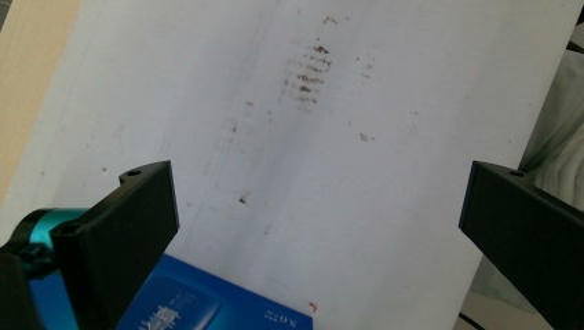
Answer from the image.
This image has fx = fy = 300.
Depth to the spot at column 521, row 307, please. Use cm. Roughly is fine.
45 cm
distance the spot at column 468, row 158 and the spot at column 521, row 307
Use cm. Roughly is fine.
31 cm
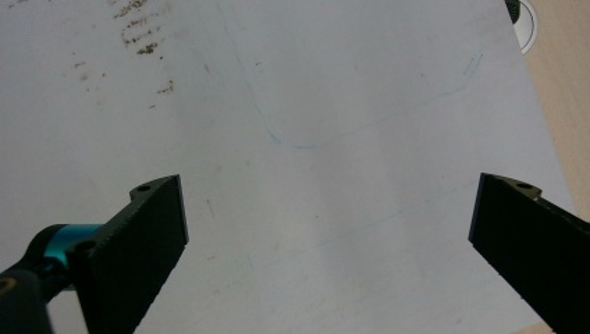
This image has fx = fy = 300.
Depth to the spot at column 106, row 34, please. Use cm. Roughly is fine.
23 cm
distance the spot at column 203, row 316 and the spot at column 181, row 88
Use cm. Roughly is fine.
18 cm
